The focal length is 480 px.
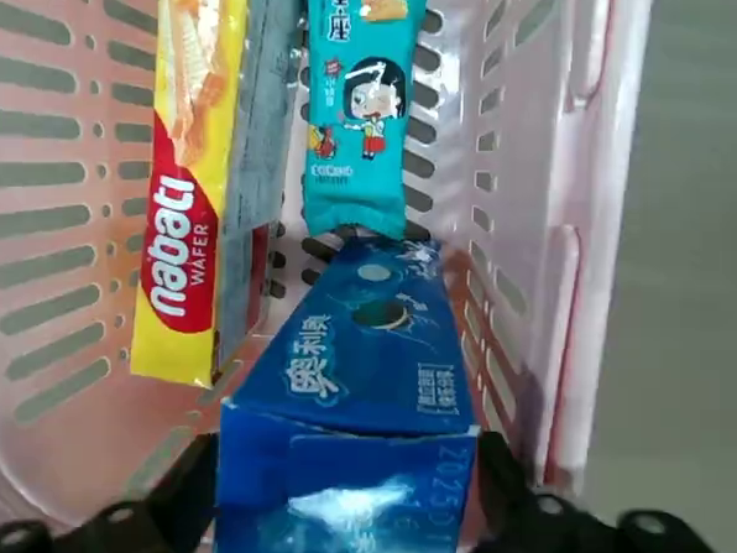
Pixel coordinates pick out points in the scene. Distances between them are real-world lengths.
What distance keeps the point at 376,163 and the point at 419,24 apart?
0.065 metres

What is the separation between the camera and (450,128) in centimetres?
25.0

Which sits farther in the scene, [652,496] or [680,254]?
[652,496]

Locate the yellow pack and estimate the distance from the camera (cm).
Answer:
(182,239), 18.1 cm

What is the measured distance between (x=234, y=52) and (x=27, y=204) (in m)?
0.091

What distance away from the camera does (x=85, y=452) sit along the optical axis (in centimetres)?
18.8

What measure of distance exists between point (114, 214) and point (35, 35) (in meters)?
0.073

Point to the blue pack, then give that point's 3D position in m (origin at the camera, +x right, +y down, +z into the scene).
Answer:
(340, 505), at (-0.006, 0.049, 0.103)

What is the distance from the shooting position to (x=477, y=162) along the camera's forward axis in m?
0.228

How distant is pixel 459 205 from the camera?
0.841 ft

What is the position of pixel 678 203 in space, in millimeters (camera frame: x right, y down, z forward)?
(163, -39, 246)

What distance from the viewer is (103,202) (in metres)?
0.206

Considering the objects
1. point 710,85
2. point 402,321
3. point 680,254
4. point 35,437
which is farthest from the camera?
point 680,254

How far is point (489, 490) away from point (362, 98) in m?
0.170

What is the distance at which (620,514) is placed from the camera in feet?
0.961

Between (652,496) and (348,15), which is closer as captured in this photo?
(348,15)

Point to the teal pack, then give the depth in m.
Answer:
(357,157), 0.226 m

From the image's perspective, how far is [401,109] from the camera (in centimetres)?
21.9

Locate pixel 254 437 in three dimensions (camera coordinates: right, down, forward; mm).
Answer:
(-24, 34, 102)

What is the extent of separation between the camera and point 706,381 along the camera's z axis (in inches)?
10.50
